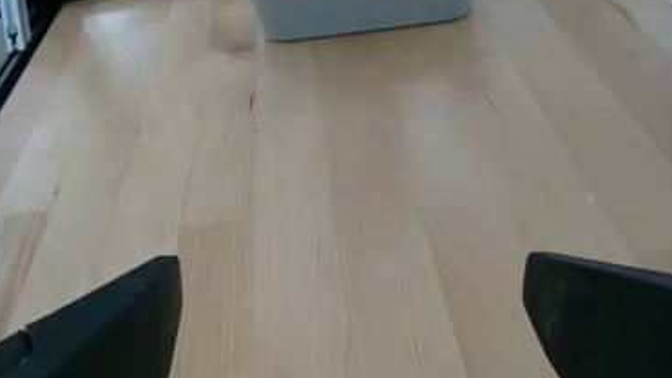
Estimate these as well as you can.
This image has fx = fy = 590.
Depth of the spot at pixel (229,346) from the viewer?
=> 0.286 m.
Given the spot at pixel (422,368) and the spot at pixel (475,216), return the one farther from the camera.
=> It would be the spot at pixel (475,216).
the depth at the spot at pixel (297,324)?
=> 0.289 m from the camera.
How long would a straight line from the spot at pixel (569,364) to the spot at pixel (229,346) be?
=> They're about 0.216 m apart.
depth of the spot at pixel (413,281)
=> Around 0.299 m.
